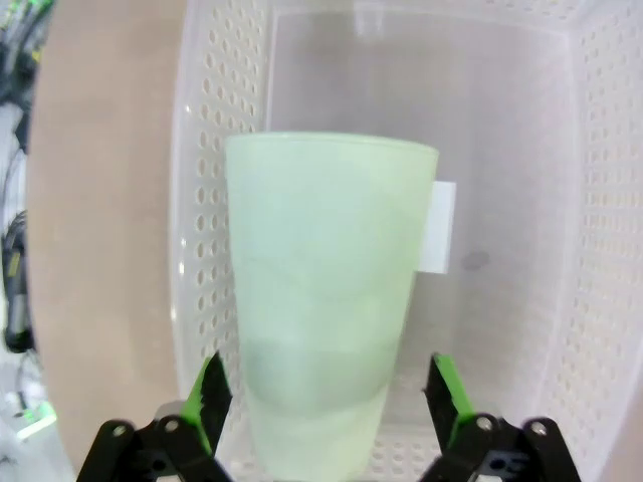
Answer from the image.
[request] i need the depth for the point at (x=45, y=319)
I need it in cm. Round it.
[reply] Roughly 26cm.
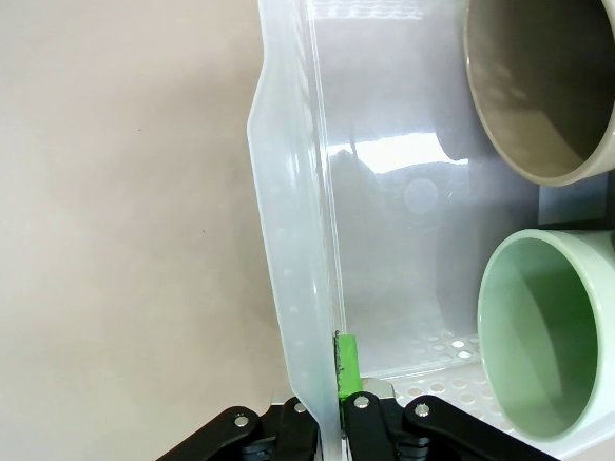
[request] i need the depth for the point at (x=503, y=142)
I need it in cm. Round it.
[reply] Roughly 14cm.
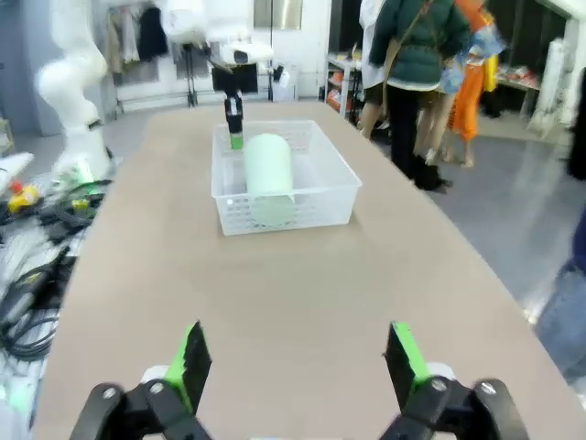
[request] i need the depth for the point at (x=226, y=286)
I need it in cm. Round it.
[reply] Roughly 40cm.
